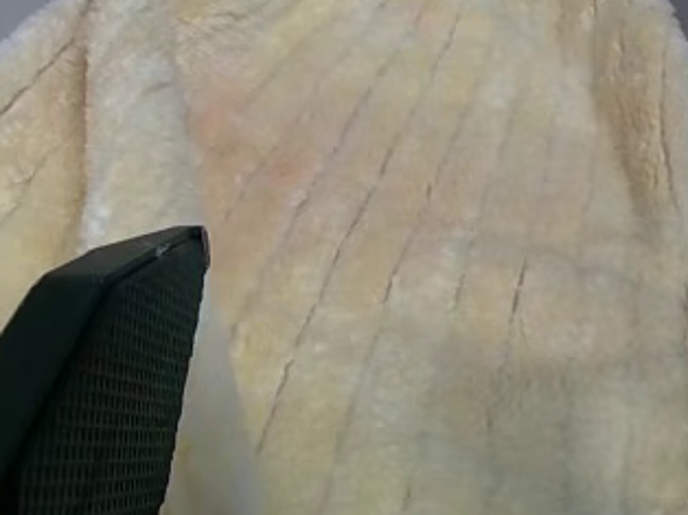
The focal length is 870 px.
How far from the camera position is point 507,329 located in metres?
0.172

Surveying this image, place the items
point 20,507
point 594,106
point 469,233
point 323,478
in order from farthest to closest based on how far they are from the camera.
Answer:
point 594,106 > point 469,233 > point 323,478 > point 20,507

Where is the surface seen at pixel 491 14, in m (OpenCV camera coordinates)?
(0.046, -0.075, 0.260)

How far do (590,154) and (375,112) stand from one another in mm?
58

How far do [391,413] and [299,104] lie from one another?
0.086m

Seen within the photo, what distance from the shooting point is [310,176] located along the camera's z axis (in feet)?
0.621

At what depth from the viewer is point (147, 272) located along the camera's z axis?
88mm

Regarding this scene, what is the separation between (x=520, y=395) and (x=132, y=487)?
95 millimetres

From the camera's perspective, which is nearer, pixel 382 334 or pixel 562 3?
pixel 382 334

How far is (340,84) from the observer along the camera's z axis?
21.7 centimetres

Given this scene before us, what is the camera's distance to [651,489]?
15.3 cm

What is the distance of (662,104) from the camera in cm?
23.3

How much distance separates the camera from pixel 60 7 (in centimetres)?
21.4

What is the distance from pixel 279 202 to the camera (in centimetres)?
18.1

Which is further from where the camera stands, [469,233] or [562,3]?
[562,3]

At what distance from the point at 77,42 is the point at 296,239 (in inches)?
2.96

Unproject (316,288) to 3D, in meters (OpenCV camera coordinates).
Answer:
(-0.005, 0.006, 0.168)

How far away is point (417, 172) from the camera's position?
20.1cm

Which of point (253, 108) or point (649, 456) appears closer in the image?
point (649, 456)

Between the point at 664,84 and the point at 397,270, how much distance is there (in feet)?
0.370

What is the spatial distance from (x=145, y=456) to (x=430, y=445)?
74mm

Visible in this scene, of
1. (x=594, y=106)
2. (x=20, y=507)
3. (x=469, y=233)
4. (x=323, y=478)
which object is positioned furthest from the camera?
(x=594, y=106)

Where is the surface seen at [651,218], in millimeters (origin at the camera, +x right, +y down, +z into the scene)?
(75, -10, 206)
